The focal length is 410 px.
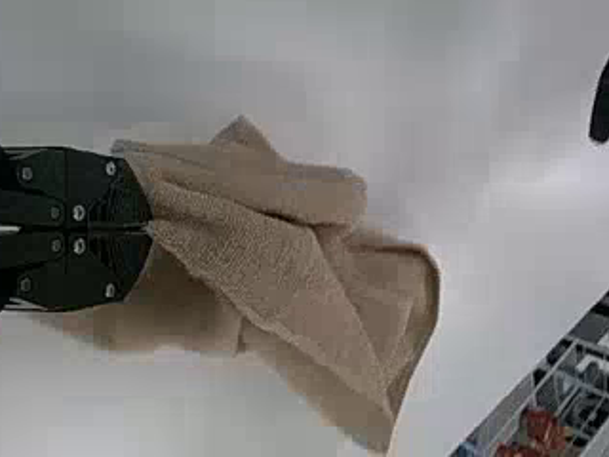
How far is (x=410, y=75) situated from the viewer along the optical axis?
39.4 centimetres

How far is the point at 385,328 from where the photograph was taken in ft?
1.147

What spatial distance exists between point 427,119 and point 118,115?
29.0cm

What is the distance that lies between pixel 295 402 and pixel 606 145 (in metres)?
0.614

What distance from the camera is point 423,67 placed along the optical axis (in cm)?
40.2

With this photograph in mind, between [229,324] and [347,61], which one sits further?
[347,61]

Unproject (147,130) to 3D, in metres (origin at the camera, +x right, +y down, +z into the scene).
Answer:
(-0.104, -0.065, 0.269)

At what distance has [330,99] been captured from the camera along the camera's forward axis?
347 millimetres

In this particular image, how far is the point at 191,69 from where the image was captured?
0.915 ft

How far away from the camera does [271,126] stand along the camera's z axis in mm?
320

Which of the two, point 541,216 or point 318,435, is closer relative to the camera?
point 318,435

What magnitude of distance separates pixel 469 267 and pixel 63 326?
1.389ft

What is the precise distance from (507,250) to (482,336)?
11.4 centimetres

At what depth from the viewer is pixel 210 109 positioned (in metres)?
0.291

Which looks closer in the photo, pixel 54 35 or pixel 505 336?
pixel 54 35

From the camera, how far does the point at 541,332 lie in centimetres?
62.5

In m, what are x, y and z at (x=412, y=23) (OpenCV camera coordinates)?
(0.099, -0.190, 0.384)

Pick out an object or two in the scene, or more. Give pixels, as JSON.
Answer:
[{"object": "towel", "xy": [261, 258]}]
